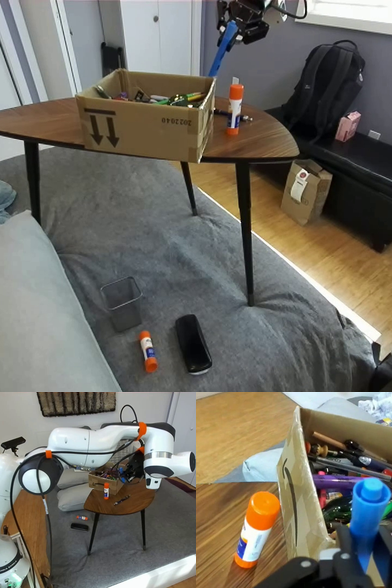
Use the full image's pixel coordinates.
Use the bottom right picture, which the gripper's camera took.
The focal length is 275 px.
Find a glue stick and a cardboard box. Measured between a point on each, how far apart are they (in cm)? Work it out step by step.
Glue stick: pixel (255, 536), depth ≈ 25.8 cm
Cardboard box: pixel (305, 533), depth ≈ 28.0 cm
Difference across the image ≈ 4.7 cm
Depth difference = 28.0 - 25.8 = 2.2 cm
Total distance = sqrt(difference across the image^2 + depth difference^2) = sqrt(4.7^2 + 2.2^2) = 5.2 cm
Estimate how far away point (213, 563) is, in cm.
29.9
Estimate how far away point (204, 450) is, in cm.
176.4
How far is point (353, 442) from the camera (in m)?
0.40
